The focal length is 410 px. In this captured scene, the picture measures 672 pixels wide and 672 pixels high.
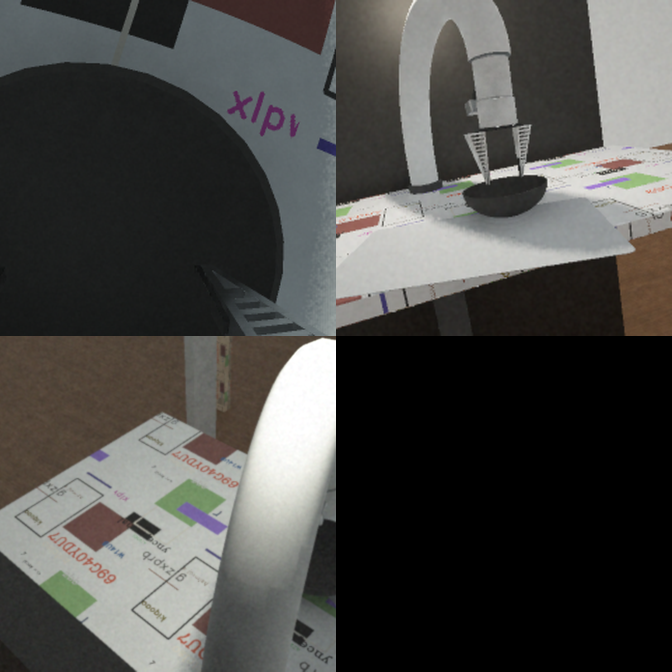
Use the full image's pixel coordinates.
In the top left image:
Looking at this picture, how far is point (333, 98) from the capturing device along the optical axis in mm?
186

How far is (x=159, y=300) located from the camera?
7.31 inches

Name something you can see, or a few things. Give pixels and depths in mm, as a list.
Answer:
- bowl [85, 239]: 179 mm

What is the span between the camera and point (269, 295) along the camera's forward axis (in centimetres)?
14.8

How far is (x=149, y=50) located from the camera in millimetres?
171

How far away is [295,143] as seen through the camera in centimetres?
18.7

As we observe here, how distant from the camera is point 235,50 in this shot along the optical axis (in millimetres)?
176

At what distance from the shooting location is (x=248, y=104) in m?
0.18

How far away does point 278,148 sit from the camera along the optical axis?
18.7 cm
